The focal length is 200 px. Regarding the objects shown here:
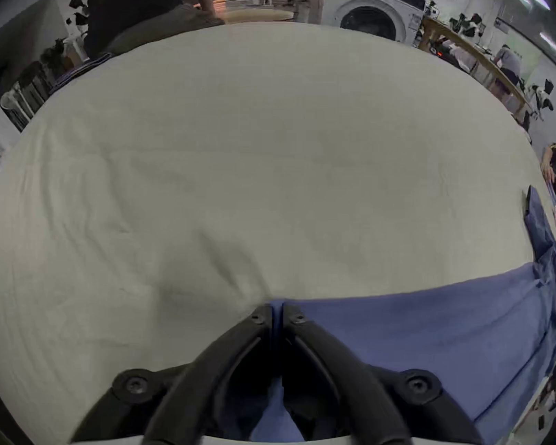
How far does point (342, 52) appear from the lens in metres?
0.266

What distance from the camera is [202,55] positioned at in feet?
0.777

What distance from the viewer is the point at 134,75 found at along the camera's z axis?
217 mm

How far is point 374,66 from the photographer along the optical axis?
9.83 inches

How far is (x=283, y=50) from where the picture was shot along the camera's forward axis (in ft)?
0.815
